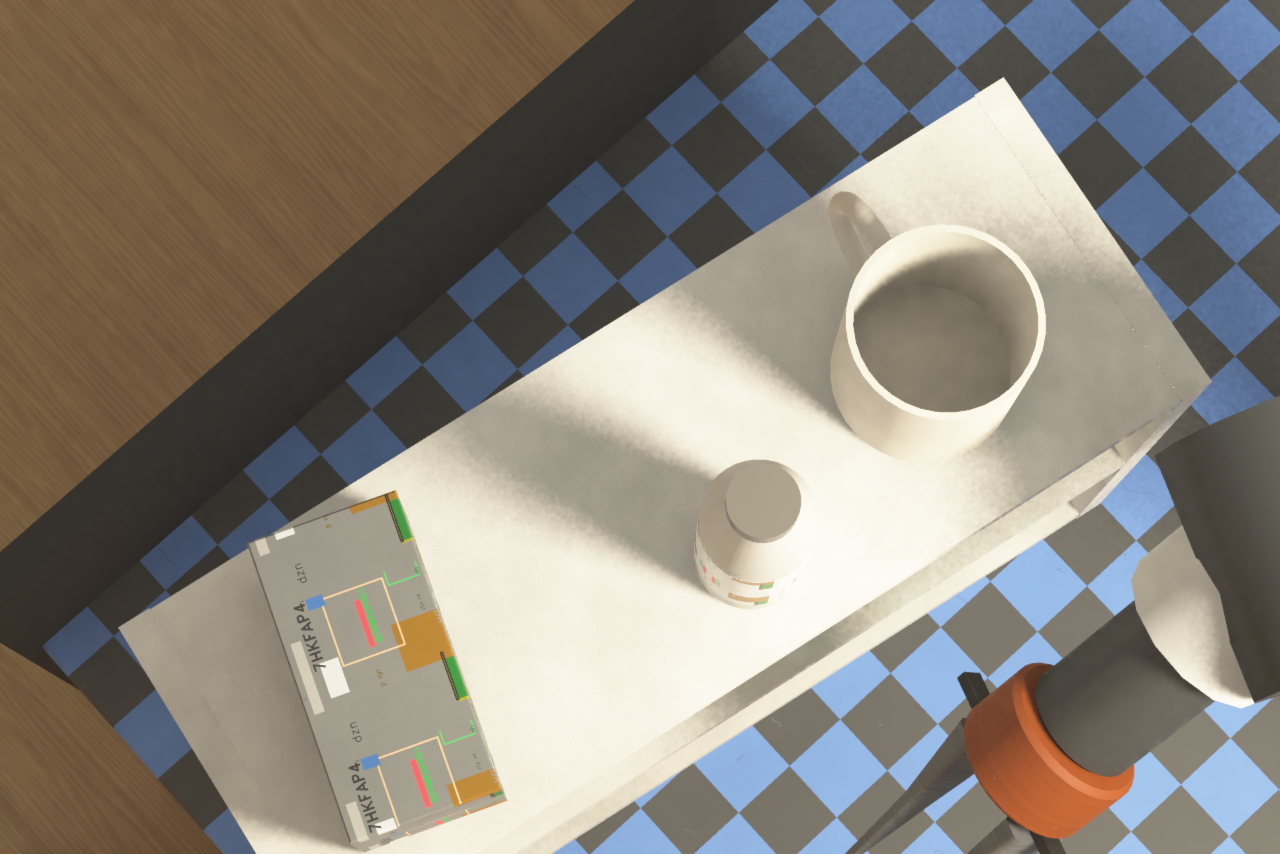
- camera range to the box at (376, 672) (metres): 1.30
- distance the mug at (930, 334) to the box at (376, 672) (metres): 0.30
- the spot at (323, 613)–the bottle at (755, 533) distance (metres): 0.19
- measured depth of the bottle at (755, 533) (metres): 1.24
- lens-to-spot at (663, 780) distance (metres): 1.69
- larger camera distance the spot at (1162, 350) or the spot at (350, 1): spot at (350, 1)
